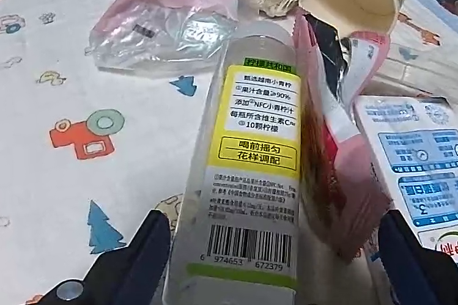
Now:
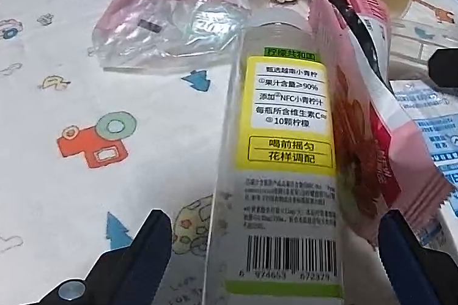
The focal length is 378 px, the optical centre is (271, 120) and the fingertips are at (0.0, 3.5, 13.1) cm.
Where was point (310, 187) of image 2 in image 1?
[272, 186]
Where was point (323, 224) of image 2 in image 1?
[282, 219]
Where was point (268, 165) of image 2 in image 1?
[237, 163]
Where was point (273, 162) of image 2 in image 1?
[241, 161]
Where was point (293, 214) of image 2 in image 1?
[254, 208]
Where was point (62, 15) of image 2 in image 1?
[63, 15]
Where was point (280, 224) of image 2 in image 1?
[242, 217]
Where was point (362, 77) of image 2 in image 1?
[320, 93]
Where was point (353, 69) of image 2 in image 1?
[315, 84]
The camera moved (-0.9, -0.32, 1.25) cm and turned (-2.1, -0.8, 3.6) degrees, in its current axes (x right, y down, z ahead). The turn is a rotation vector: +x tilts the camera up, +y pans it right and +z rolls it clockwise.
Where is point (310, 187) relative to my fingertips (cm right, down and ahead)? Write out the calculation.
Match in image 1: (272, 186)
Lens distortion: small
Corrected for the turn = (272, 186) rotated by (2.1, 0.8, -3.6) degrees = (281, 171)
Shift in x = 281 - 310 = -29 px
Pixels from centre = 281 - 271 = 10 px
Depth = (focal length × move right - pixels from centre × move ahead) / shift = (378 × (-0.9) - 10 × 1.25) / (-29) = (-340.2 - 12.5) / (-29) = -352.7 / (-29) = 12.2 cm
Right of the camera = (x - centre x) × depth / focal length = (310 - 271) × 12.2 / 378 = 1.3 cm
Down from the camera = (y - centre y) × depth / focal length = (187 - 120) × 12.2 / 378 = 2.2 cm
Offset = (right, down, depth) - fingertips = (1.3, 2.2, 12.2) - (0.0, 3.5, 13.1) = (1.3, -1.3, -0.9) cm
Would the fingertips close on that exact spot? maybe
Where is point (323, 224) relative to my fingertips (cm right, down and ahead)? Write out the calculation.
Match in image 1: (282, 219)
Lens distortion: small
Corrected for the turn = (282, 219) rotated by (2.1, 0.8, -3.6) degrees = (293, 203)
Shift in x = 293 - 323 = -30 px
Pixels from centre = 293 - 271 = 22 px
Depth = (focal length × move right - pixels from centre × move ahead) / shift = (378 × (-0.9) - 22 × 1.25) / (-30) = (-340.2 - 27.5) / (-30) = -367.7 / (-30) = 12.3 cm
Right of the camera ≈ 1.8 cm
Down from the camera ≈ 3.5 cm
Offset = (right, down, depth) - fingertips = (1.8, 3.5, 12.3) - (0.0, 3.5, 13.1) = (1.8, 0.0, -0.8) cm
Would the fingertips close on that exact spot? yes
